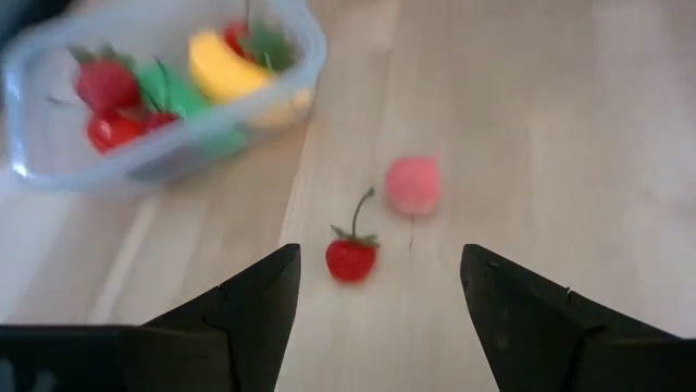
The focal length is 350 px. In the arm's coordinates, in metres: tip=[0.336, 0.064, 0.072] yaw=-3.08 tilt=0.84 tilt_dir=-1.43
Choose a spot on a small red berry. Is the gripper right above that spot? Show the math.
Small red berry: at (352, 258)
Where the gripper would land: (385, 309)
Offset right in the picture ≈ -0.016 m
Offset up in the picture ≈ 0.022 m
Picture right, in the arm's axes = (cos(yaw), sin(yaw)) = (cos(-3.08), sin(-3.08)) = (-0.998, -0.062)
Picture up, in the arm's axes = (-sin(yaw), cos(yaw)) = (0.062, -0.998)
Move = offset right × picture right + offset up × picture up = -0.016 × (-0.998, -0.062) + 0.022 × (0.062, -0.998) = (0.017, -0.021) m
Goal = tip + move = (0.336, 0.064) + (0.017, -0.021) = (0.353, 0.043) m
Length of the move = √(0.017² + (-0.021)²) = 0.027 m
Lined up (within 0.02 m)? 0.027 ≥ 0.02, so no
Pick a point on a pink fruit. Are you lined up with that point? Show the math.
Pink fruit: at (413, 186)
Where the gripper would land: (385, 309)
Offset right in the picture ≈ 0.018 m
Offset up in the picture ≈ 0.059 m
Picture right, in the arm's axes = (cos(yaw), sin(yaw)) = (cos(-3.08), sin(-3.08)) = (-0.998, -0.062)
Picture up, in the arm's axes = (-sin(yaw), cos(yaw)) = (0.062, -0.998)
Move = offset right × picture right + offset up × picture up = 0.018 × (-0.998, -0.062) + 0.059 × (0.062, -0.998) = (-0.014, -0.060) m
Goal = tip + move = (0.336, 0.064) + (-0.014, -0.060) = (0.322, 0.004) m
Length of the move = √((-0.014)² + (-0.060)²) = 0.062 m
Lined up (within 0.02 m)? 0.062 ≥ 0.02, so no
